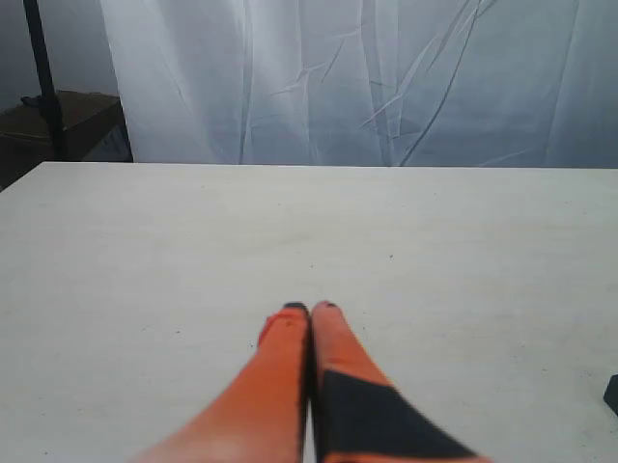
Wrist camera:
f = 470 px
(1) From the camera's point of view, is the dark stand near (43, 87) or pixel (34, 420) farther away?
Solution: the dark stand near (43, 87)
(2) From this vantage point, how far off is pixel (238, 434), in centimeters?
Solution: 6cm
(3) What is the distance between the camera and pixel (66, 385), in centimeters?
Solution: 35cm
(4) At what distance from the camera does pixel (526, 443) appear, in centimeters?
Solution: 31cm
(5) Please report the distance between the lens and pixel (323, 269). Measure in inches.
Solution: 19in
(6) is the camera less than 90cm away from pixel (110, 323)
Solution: yes
